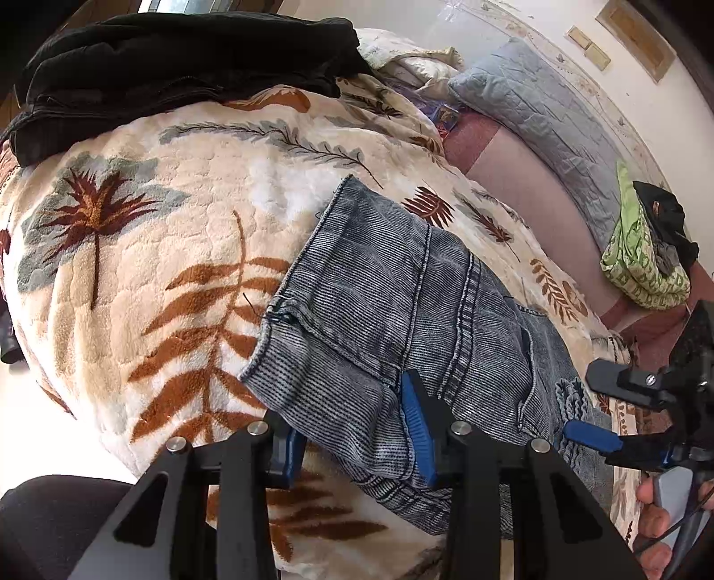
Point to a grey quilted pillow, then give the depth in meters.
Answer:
(549,116), 0.416 meters

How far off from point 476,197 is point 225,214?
469 mm

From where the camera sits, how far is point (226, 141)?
0.634 feet

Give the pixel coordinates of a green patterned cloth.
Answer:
[638, 263]

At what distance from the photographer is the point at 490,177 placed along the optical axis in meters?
0.562

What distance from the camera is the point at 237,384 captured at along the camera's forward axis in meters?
0.109

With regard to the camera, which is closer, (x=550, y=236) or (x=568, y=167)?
(x=568, y=167)

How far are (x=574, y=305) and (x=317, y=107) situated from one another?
2.013 feet

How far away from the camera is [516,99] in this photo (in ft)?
1.395

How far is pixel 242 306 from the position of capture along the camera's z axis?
125 mm

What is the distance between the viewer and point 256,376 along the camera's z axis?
3.31 inches

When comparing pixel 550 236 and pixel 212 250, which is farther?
pixel 550 236

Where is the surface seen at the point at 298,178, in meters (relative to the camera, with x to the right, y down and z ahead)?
(-0.047, -0.105, 0.204)

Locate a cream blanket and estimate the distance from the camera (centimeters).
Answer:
[147, 250], 11.4 centimeters

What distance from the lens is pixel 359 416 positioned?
91 millimetres

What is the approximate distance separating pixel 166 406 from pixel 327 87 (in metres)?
0.534

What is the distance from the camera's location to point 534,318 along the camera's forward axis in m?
0.263

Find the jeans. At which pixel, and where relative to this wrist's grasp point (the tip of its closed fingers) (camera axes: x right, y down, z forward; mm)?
(402, 312), offset (23, -32, 3)

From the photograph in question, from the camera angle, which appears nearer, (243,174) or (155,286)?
(155,286)

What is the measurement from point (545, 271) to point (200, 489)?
561mm

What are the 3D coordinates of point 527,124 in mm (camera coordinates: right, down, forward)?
(416, -441, 455)
